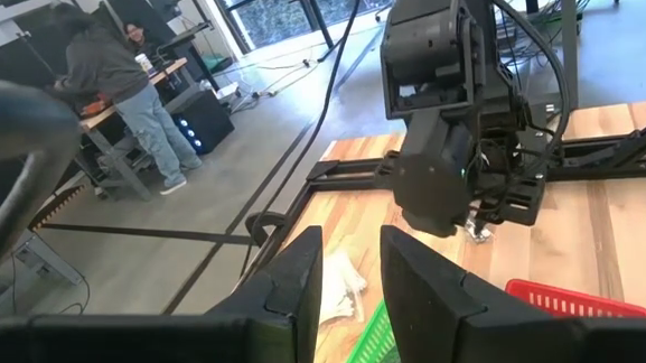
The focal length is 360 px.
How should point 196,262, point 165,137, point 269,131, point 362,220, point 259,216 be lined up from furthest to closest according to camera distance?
point 269,131, point 165,137, point 196,262, point 259,216, point 362,220

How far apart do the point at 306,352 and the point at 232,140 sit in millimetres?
3828

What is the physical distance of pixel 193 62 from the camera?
4.149 metres

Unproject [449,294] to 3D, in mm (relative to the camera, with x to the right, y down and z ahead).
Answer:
(23, 20, 66)

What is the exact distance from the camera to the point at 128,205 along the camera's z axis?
3506mm

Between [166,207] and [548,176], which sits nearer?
[548,176]

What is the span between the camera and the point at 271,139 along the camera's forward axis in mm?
3360

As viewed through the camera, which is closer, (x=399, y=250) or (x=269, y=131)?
(x=399, y=250)

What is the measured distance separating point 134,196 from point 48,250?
3.353ft

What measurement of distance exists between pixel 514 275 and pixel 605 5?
3.296 metres

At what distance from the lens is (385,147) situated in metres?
0.784

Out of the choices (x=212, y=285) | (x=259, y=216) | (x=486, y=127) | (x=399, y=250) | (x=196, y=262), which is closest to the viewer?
(x=399, y=250)

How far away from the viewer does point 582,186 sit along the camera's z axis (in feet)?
1.650

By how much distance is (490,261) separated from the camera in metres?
0.471

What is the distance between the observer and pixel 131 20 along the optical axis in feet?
11.505

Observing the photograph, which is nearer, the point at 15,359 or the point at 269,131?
the point at 15,359

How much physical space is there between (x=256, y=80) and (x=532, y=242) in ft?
16.236

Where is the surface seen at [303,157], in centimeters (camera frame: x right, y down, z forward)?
(-15.0, -19.0, 285.4)

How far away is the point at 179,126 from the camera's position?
3554 millimetres

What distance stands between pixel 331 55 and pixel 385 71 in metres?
4.569

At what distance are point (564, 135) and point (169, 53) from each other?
3804 mm

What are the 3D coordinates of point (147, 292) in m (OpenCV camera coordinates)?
(-1.104, 0.699, 2.268)

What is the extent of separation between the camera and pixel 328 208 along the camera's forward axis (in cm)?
70.4
